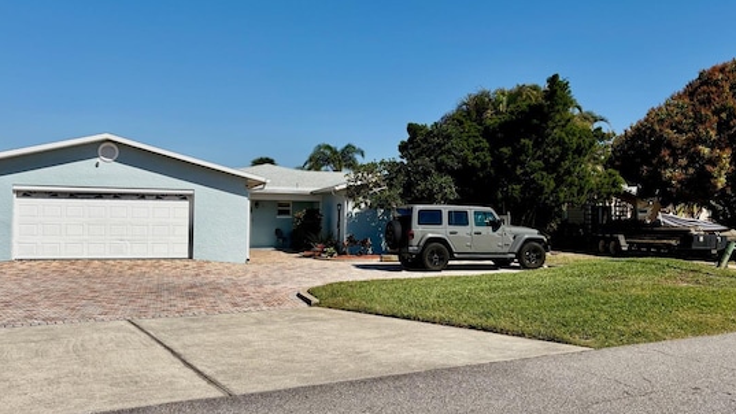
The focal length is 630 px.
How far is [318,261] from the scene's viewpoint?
67.5 feet

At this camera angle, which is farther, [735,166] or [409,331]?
[735,166]

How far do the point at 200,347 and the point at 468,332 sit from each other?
11.3 ft

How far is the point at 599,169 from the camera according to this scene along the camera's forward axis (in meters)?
25.7

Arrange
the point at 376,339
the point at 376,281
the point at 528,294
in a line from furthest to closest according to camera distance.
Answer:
the point at 376,281, the point at 528,294, the point at 376,339

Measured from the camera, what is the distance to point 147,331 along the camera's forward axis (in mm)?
8642

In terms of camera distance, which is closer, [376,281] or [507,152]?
[376,281]

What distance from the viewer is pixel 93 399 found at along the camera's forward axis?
5.40 metres

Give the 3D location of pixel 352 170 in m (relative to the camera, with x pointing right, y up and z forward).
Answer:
(-0.56, 1.36, 23.63)

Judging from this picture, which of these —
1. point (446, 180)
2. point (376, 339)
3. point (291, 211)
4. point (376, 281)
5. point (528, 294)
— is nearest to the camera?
point (376, 339)

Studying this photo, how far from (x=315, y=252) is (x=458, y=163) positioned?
6245mm

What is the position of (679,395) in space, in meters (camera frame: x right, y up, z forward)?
(2.69, -1.63, 5.41)

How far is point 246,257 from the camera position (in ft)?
66.4

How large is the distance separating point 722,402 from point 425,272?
1184cm

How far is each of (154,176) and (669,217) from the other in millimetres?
23414

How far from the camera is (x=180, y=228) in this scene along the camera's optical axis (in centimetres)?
2001

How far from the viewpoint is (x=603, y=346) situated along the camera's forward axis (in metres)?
7.42

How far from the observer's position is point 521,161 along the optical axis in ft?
75.7

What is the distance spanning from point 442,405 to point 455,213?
1247 centimetres

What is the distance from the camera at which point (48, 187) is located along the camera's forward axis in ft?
61.2

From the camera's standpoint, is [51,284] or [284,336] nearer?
[284,336]

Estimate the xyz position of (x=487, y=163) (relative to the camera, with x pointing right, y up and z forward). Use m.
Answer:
(4.48, 1.62, 23.62)

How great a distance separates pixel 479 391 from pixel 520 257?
501 inches
